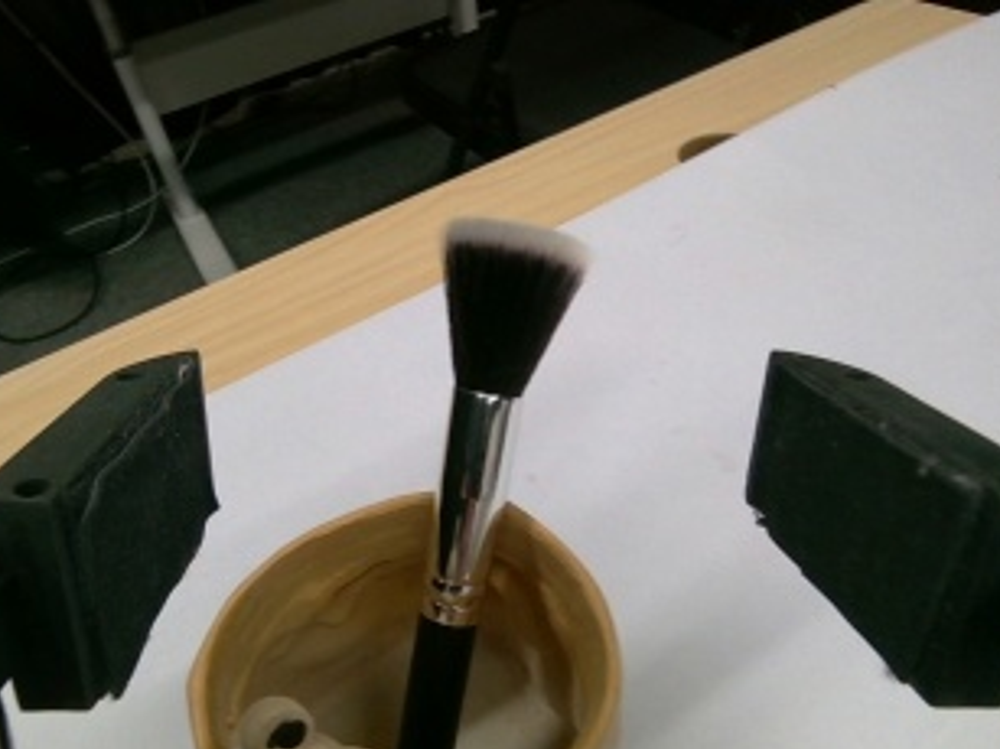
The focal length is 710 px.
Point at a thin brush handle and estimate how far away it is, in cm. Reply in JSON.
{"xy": [444, 643], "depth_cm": 13.6}
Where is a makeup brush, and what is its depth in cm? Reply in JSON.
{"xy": [516, 265], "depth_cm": 12.2}
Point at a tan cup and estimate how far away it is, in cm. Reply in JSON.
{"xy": [311, 639], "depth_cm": 16.0}
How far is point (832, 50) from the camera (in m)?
0.45
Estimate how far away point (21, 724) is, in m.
0.20
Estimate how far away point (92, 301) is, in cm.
142.7
